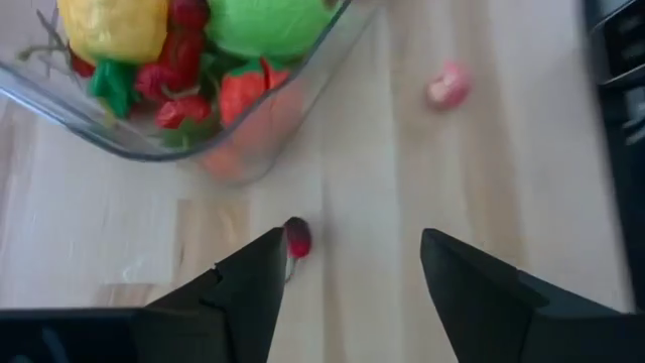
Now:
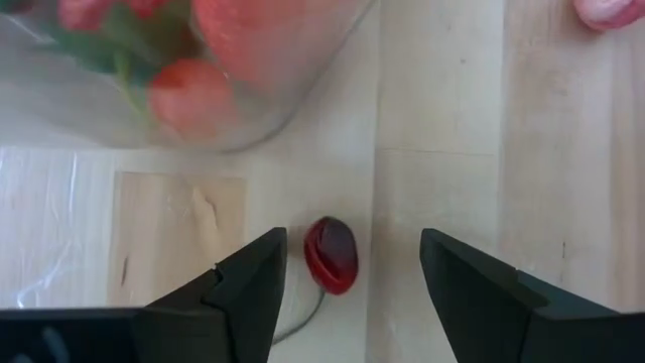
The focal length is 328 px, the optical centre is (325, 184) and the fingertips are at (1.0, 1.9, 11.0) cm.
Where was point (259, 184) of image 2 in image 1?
[257, 202]
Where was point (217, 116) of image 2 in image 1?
[233, 165]
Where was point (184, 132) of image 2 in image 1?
[216, 173]
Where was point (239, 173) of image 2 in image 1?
[245, 197]
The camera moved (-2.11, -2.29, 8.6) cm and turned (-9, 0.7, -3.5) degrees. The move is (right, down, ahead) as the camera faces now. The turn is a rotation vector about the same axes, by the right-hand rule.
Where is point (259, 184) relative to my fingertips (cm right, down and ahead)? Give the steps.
Match in image 1: (257, 202)
Lens distortion: small
With the camera's turn undone = (257, 202) rotated by (9, -0.7, 3.5) degrees = (253, 146)
Disparity in y = 146 - 184 = -38 px
Pixels from centre = 146 - 184 = -38 px
Depth = (focal length * move down - pixels from centre * move ahead) / disparity = (328 * (-2.29) - (-38) * 8.6) / (-38) = (-751.12 - (-326.8)) / (-38) = -424.32 / (-38) = 11.2 cm
Right of the camera = (x - centre x) * depth / focal length = (259 - 325) * 11.2 / 328 = -2.3 cm
Down from the camera = (y - centre y) * depth / focal length = (184 - 184) * 11.2 / 328 = 0.0 cm
Offset = (right, down, depth) - fingertips = (-2.3, 0.0, 11.2) - (1.0, 1.9, 11.0) = (-3.3, -1.9, 0.2) cm
Between the fingers? maybe
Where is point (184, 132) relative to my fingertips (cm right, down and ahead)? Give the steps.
Match in image 1: (216, 173)
Lens distortion: small
With the camera's turn undone = (216, 173) rotated by (9, -0.7, 3.5) degrees = (212, 114)
Disparity in x = 212 - 184 = 28 px
Pixels from centre = 212 - 325 = -113 px
Depth = (focal length * move right - pixels from centre * move ahead) / disparity = (328 * (-2.11) - (-113) * 8.6) / 28 = (-692.08 - (-971.8)) / 28 = 279.72 / 28 = 10.0 cm
Right of the camera = (x - centre x) * depth / focal length = (184 - 325) * 10.0 / 328 = -4.3 cm
Down from the camera = (y - centre y) * depth / focal length = (132 - 184) * 10.0 / 328 = -1.6 cm
Offset = (right, down, depth) - fingertips = (-4.3, -1.6, 10.0) - (1.0, 1.9, 11.0) = (-5.3, -3.5, -1.0) cm
Between the fingers? no
